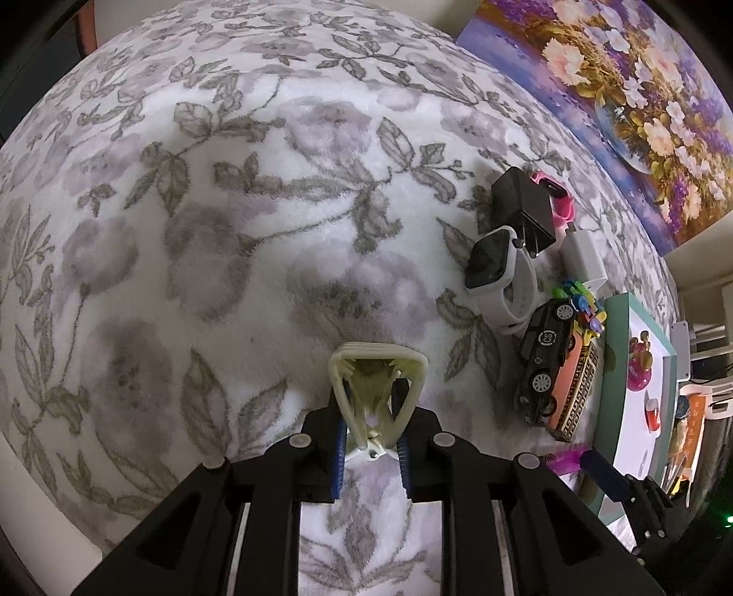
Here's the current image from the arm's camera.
> Would you say the spot at pixel [449, 400] is behind the spot at pixel [328, 494], depth-wise, from the camera's view? Reply YES or NO.
YES.
> Let me know whether the spot at pixel [391, 475] is farther from the camera than 0.07 m. Reply YES or NO.
YES.
> I'm trying to figure out if the spot at pixel [292, 467] or the spot at pixel [412, 411] is closer to the camera. Which?
The spot at pixel [292, 467].
> Okay, the spot at pixel [522, 248] versus the spot at pixel [178, 472]: which one's closer to the camera?
The spot at pixel [178, 472].
> what's the real distance the spot at pixel [522, 248] to the spot at pixel [178, 472]
About 0.228 m.
